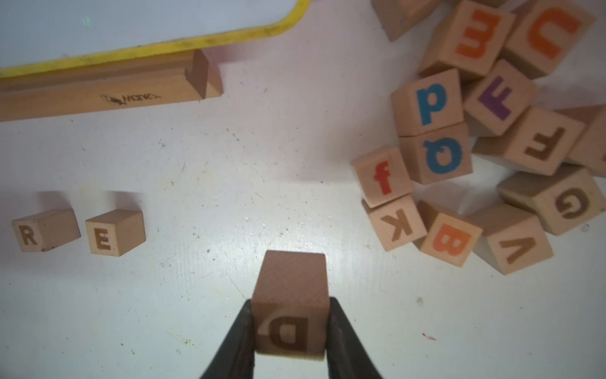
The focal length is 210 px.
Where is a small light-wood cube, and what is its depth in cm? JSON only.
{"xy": [291, 302], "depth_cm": 8.0}
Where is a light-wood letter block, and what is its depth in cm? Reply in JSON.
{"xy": [512, 246], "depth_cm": 13.7}
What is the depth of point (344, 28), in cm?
15.3
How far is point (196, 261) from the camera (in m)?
0.212
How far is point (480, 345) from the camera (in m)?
0.187
